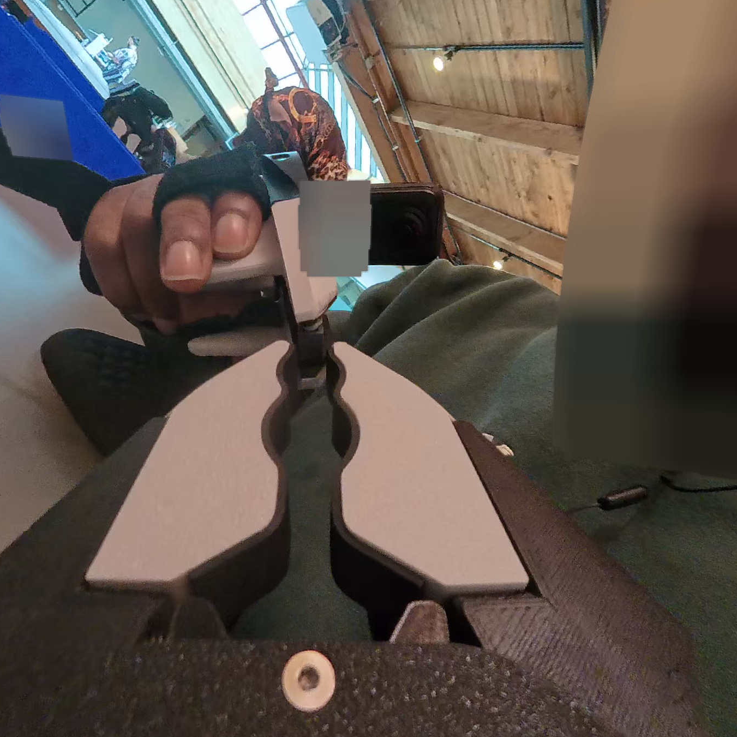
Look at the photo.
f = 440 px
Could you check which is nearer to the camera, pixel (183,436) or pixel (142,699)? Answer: Pixel (142,699).
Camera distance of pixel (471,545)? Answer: About 71 millimetres.
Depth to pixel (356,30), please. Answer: About 4470 millimetres.
